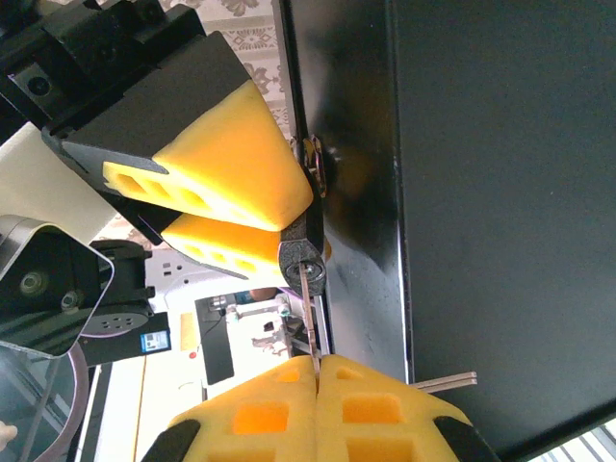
1. Please report the distance between the lens and the small blue-and-white sticker at pixel (155,341). Use mm.
988
2. Give me the difference in range between the spot at (451,361) and the spot at (324,422), the first being farther. Use mm.
51
3. Now determine: the spot at (34,49) or the spot at (227,407), which is farther from the camera?
spot at (34,49)
4. How far away does the spot at (255,160) sit from the point where this was shot, in mm?
98
5. How far off is the spot at (451,361) from the small blue-and-white sticker at pixel (155,341), in mm?
1018
6. The spot at (146,76): less than 200 millimetres from camera? (yes/no)
yes
7. What depth would a depth sensor at the camera report for the spot at (78,227), in mm?
149
